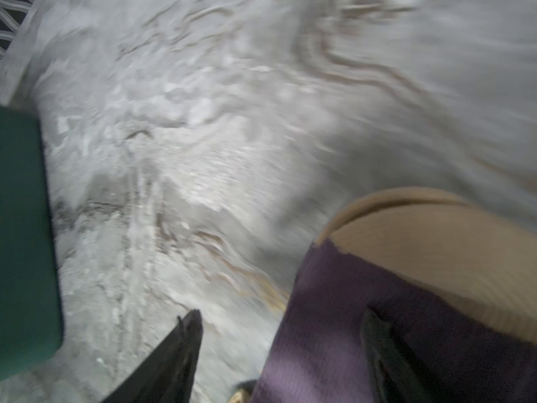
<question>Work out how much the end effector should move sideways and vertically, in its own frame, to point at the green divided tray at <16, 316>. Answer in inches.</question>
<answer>left 9.8, then down 4.1</answer>
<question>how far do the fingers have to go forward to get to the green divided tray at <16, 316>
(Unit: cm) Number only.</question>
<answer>8.3</answer>
